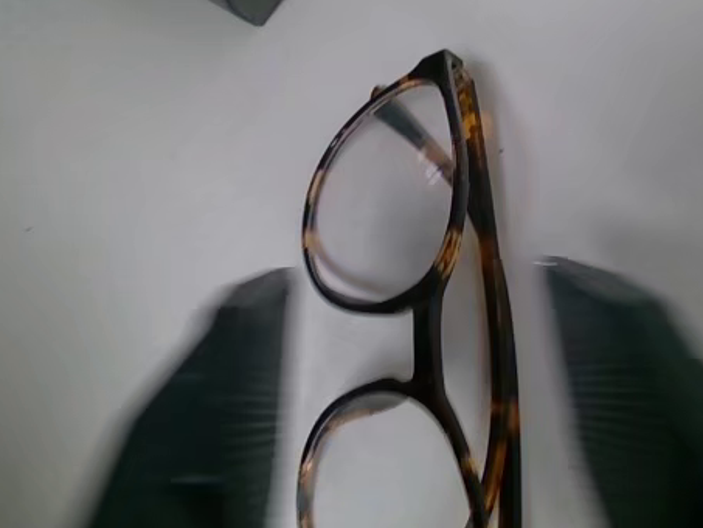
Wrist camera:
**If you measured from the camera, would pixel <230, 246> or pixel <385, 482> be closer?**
It looks like pixel <385, 482> is nearer.

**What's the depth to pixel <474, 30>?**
Approximately 15.0 cm.

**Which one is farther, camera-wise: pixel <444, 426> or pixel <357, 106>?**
Pixel <357, 106> lies farther out.

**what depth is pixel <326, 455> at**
13.8 cm from the camera.

